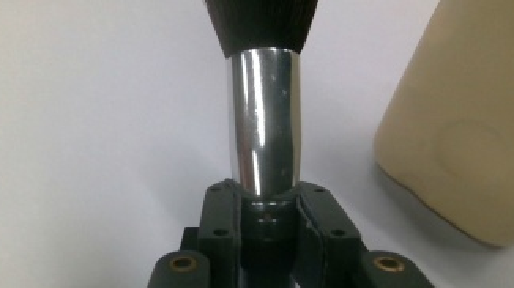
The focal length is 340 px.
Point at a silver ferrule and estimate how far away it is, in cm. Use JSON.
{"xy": [264, 68], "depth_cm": 7.8}
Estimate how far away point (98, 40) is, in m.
0.248
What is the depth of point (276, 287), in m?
0.086
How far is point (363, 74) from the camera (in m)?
0.226
